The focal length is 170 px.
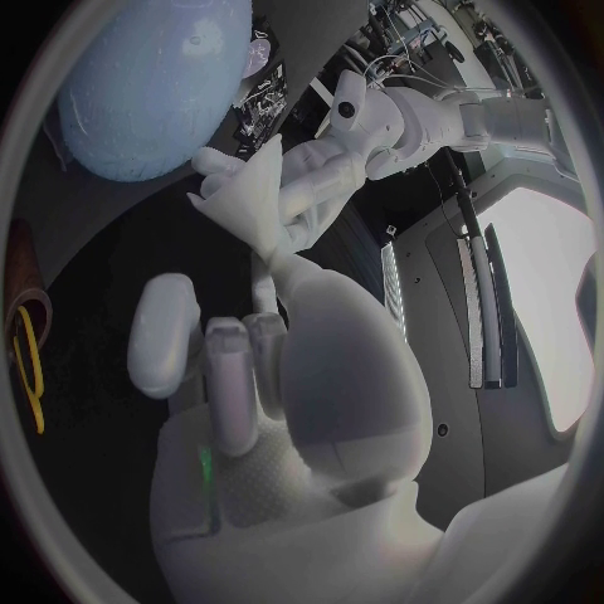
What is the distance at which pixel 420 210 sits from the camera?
7.522 ft

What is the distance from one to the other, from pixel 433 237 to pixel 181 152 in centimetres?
294.5

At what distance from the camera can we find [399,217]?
2535 millimetres

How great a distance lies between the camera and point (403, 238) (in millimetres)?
2619

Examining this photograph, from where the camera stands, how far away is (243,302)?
2.276ft

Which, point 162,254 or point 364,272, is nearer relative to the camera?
point 162,254

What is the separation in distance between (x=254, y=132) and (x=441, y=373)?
1.87 metres

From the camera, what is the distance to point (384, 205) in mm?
2518

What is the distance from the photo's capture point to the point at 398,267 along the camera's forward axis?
2394 millimetres

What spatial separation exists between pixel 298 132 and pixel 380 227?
1.92 meters

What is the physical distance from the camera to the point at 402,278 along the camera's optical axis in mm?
2203

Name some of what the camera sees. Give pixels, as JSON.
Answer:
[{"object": "sheet mask", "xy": [251, 188]}]

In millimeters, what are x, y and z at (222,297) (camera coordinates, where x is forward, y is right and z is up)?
(626, -294, 11)

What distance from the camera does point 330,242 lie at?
141.2 centimetres

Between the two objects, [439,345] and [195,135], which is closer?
[195,135]

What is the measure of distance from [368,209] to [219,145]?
9.432 feet

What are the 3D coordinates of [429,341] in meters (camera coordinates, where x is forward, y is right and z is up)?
(1.409, 1.363, -0.333)

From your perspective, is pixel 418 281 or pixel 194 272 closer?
pixel 194 272
